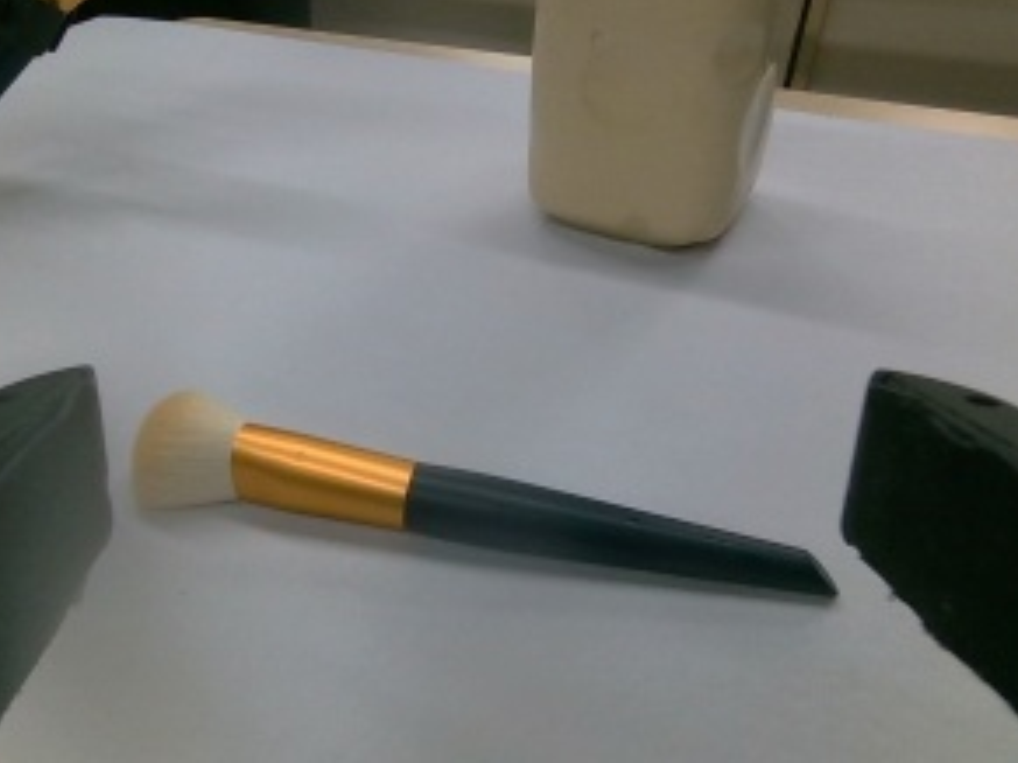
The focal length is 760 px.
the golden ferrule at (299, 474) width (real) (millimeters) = 18
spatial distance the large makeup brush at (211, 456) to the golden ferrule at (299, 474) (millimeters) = 23
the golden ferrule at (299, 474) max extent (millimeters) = 45
